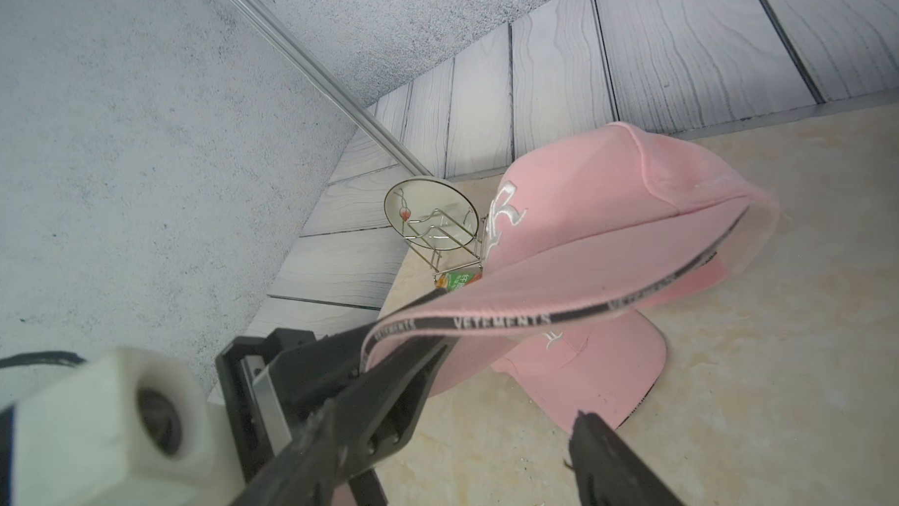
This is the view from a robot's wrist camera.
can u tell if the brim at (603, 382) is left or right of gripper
right
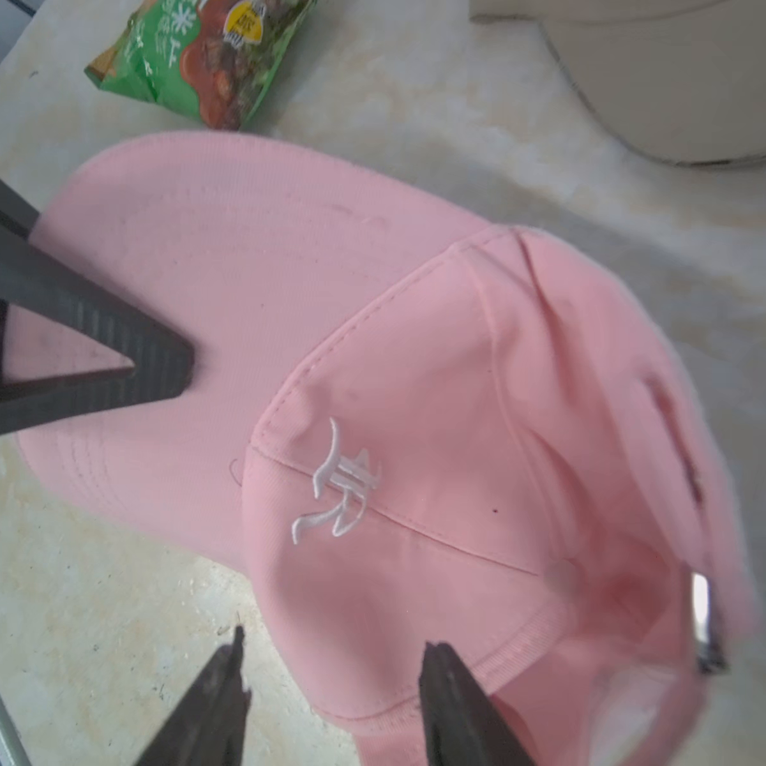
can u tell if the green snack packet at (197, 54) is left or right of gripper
left
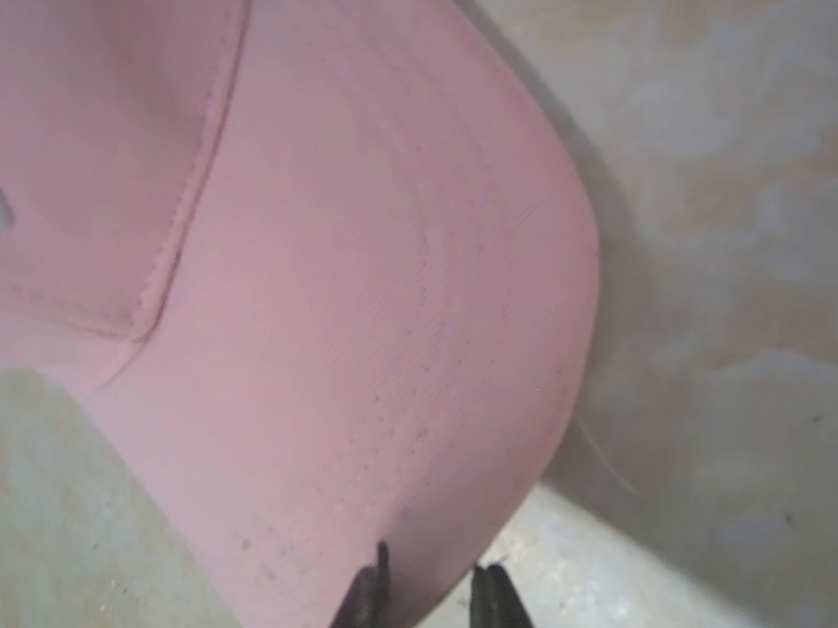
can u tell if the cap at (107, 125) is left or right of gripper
left
